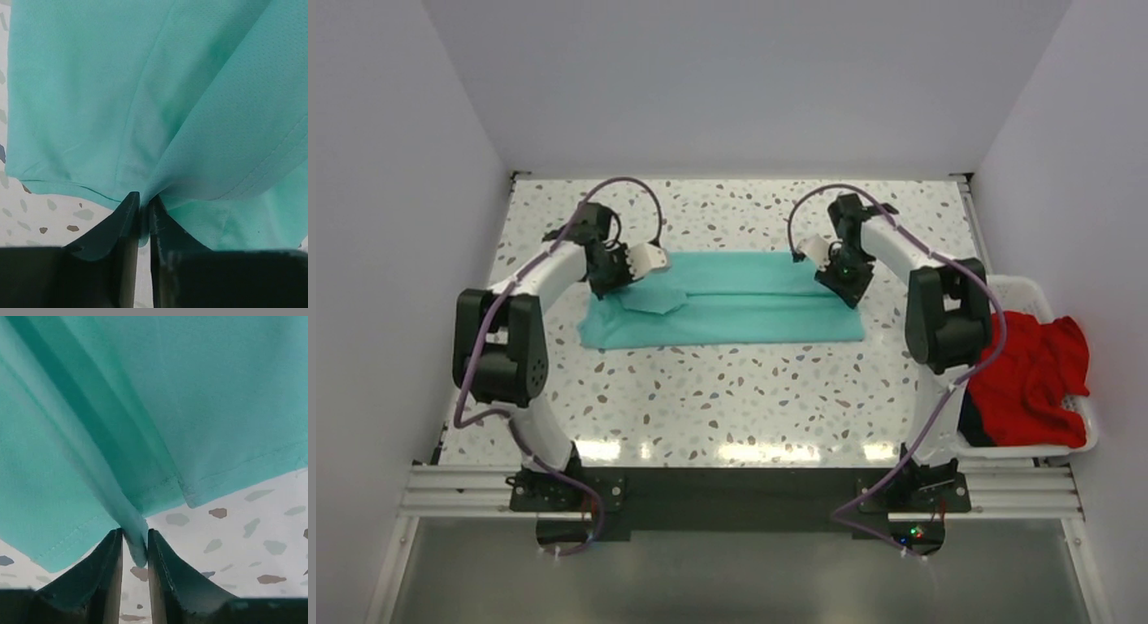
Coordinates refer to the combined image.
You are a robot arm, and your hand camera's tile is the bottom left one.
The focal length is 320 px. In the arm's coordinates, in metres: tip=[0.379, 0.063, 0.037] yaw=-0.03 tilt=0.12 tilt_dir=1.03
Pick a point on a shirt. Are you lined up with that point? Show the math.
Shirt: at (211, 394)
Going straight down, the gripper lands at: (133, 527)
Error right in the picture: about 0.029 m
Error up in the picture: about 0.063 m
Picture right, in the arm's axes = (cos(yaw), sin(yaw)) = (cos(-0.03), sin(-0.03)) = (1.000, -0.030)
Picture up, in the arm's axes = (-sin(yaw), cos(yaw)) = (0.030, 1.000)
Move = error right * picture right + error up * picture up = 0.029 * (1.000, -0.030) + 0.063 * (0.030, 1.000) = (0.031, 0.062) m
Goal = tip + move = (0.379, 0.063) + (0.031, 0.062) = (0.410, 0.125) m
Length of the move = sqrt(0.031^2 + 0.062^2) = 0.069 m
Lined up (within 0.02 m)? 0.069 >= 0.02, so no
